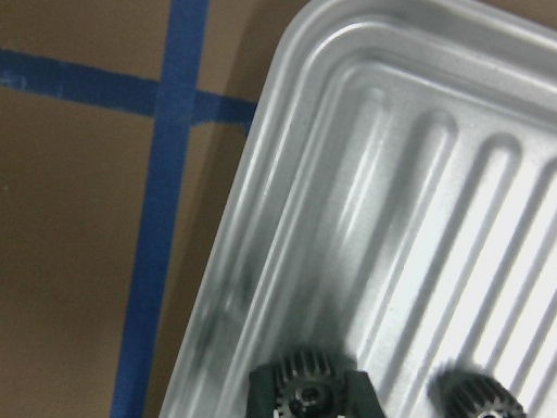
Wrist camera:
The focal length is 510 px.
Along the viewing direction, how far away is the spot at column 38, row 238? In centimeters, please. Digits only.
14.5
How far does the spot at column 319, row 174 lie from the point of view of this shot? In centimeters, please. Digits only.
14.5
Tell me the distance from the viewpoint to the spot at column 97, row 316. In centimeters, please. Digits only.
15.0
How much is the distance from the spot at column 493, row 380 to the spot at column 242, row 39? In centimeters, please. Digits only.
12.8
